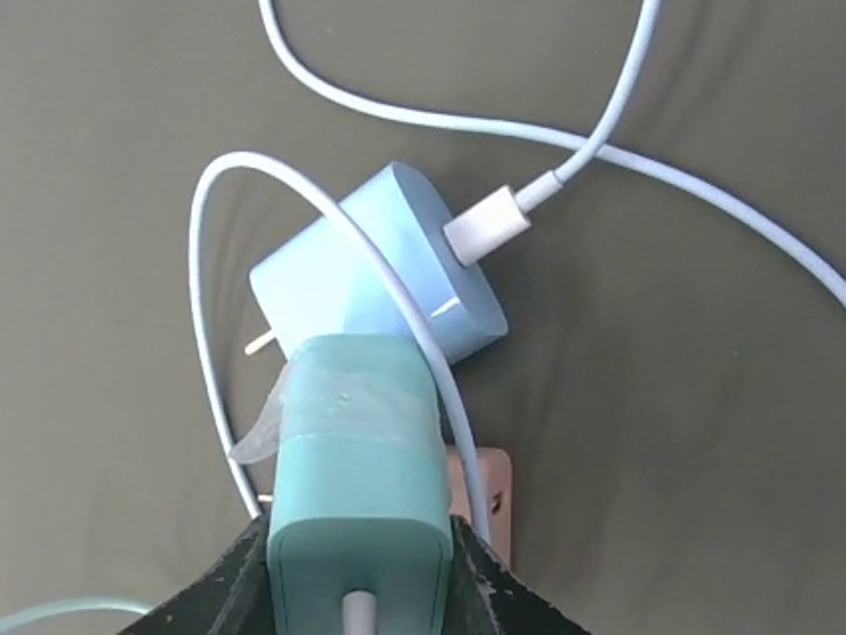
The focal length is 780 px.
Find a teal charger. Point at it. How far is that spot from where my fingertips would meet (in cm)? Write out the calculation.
Where the fingertips would meet: pixel (363, 536), depth ≈ 14.9 cm
Teal charger: pixel (364, 484), depth ≈ 12.8 cm
Forward = object depth − fingertip depth = 12.8 − 14.9 = -2.1 cm
Right of the fingertips ≈ 0.1 cm
Down from the fingertips ≈ -1.1 cm
Distance = √(forward² + right² + down²) = √((-2.1)² + 0.1² + (-1.1)²) = 2.4 cm
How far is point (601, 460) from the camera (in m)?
0.176
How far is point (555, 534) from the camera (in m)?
0.183
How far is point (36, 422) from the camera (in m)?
0.248
